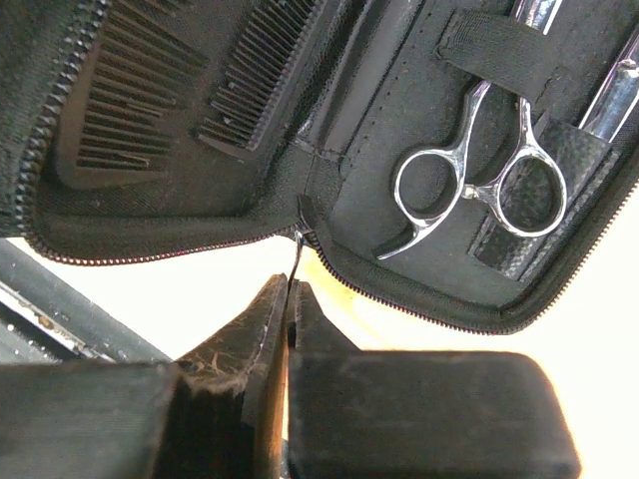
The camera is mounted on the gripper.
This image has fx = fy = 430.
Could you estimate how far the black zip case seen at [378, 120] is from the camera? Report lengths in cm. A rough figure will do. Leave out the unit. 14
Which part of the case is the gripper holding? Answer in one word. Zipper
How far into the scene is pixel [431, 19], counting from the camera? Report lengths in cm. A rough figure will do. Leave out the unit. 13
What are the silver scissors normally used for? They are normally used for cutting hair.
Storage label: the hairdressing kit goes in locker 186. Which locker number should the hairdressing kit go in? The hairdressing kit should go in locker 186.
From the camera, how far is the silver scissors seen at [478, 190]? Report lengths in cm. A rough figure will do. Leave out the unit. 14
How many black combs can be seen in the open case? There are two black combs in the case.
